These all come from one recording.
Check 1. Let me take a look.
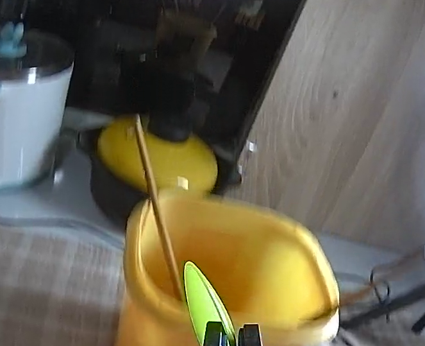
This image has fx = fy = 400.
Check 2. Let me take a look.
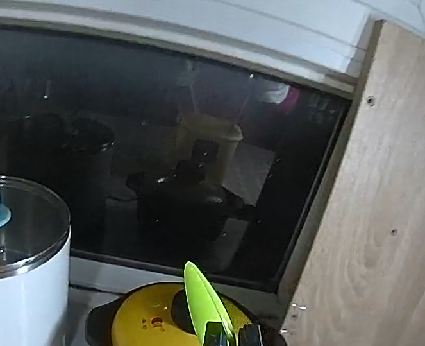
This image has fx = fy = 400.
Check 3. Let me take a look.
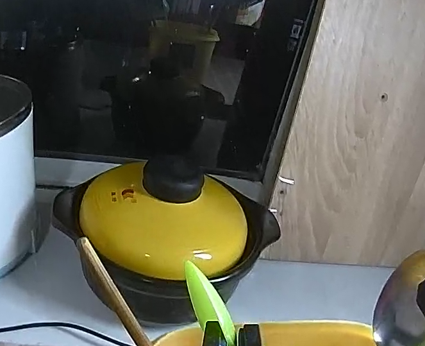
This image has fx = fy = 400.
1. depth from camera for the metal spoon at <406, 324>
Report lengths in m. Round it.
0.14
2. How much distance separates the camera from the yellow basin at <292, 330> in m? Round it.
0.17
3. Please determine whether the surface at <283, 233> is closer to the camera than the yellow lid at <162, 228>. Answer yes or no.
no
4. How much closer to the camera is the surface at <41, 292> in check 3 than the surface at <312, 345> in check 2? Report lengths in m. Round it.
0.10
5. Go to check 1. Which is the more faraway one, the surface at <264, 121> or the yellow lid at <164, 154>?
surface at <264, 121>
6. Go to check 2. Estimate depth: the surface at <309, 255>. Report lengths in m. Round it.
0.39
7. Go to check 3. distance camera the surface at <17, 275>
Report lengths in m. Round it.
0.33
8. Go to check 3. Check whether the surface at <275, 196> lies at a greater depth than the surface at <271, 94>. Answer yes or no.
no
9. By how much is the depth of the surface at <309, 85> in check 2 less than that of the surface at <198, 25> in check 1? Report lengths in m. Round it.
0.12
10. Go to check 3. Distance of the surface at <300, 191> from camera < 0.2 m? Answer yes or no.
no
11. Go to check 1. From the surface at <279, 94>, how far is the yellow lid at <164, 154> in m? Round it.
0.17
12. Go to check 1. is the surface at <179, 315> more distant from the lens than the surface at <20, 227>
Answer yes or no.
no
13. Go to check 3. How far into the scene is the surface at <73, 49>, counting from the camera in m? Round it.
0.42
